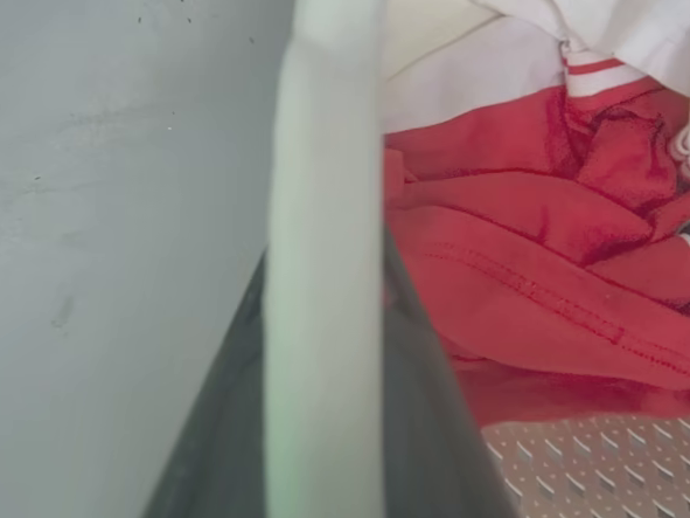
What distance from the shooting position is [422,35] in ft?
0.695

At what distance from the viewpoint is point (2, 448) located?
0.271 metres

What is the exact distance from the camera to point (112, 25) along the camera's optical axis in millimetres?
254

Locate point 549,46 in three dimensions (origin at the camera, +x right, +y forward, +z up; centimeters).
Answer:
(7.7, 20.7, 8.0)

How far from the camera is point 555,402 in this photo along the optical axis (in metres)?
0.219

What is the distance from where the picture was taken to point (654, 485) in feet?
0.749

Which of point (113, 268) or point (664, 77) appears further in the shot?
point (113, 268)

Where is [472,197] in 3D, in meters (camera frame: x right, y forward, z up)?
(0.044, 0.199, 0.022)

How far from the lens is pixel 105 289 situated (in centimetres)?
27.1

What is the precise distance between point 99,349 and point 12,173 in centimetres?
9.7

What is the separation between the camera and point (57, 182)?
0.914ft

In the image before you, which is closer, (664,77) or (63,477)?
(664,77)

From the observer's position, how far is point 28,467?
0.898 ft

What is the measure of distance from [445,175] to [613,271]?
0.066m

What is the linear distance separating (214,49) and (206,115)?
0.095 ft

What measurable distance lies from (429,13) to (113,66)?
0.484 ft

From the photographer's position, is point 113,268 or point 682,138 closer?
point 682,138

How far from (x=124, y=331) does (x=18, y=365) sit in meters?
0.051

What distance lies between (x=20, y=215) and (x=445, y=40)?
0.221 metres

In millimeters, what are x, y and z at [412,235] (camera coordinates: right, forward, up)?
(23, 194, 8)

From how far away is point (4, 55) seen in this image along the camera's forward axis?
260mm
